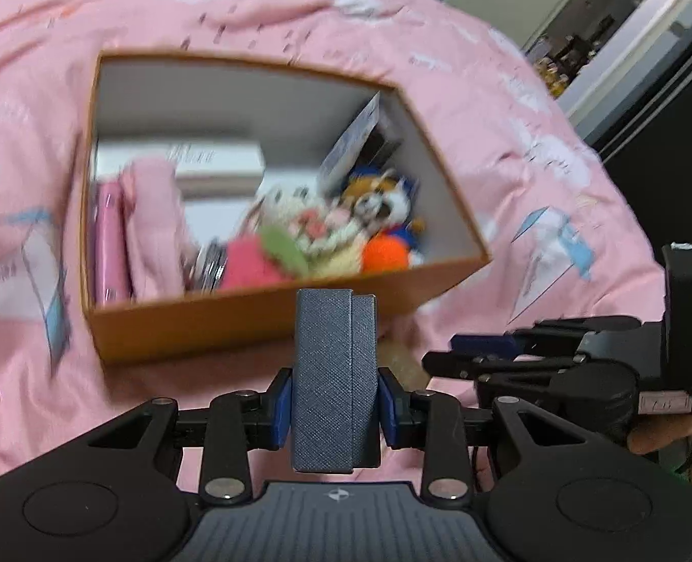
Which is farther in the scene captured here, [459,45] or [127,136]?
[459,45]

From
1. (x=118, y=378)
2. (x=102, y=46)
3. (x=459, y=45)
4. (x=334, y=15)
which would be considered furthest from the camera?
(x=459, y=45)

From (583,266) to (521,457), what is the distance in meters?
0.38

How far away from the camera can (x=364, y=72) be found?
1.601ft

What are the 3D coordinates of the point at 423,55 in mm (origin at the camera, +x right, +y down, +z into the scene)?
(179, -510, 741)

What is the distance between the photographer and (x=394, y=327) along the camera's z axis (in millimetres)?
379

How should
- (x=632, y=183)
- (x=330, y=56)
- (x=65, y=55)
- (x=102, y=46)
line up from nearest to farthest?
(x=65, y=55) → (x=102, y=46) → (x=330, y=56) → (x=632, y=183)

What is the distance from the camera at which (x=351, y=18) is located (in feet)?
2.26

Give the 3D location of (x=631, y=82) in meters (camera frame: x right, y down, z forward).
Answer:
(1.595, -1.110, 1.449)

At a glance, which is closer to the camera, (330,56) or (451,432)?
(451,432)

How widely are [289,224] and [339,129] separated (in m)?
0.17

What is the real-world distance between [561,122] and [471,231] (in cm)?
92.8

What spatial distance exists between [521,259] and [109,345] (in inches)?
14.92

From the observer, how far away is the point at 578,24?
3334 mm

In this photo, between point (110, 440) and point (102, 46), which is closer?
point (110, 440)

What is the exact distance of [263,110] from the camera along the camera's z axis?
339 millimetres

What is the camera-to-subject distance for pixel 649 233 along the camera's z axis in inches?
59.55

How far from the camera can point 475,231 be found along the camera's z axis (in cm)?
31.6

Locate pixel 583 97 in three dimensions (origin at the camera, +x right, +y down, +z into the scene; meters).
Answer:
(2.112, -1.628, 2.605)

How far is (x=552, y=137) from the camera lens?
1.972ft

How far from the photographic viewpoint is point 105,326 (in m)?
0.17

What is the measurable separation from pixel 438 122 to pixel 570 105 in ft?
11.02

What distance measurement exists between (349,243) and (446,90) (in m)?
0.31
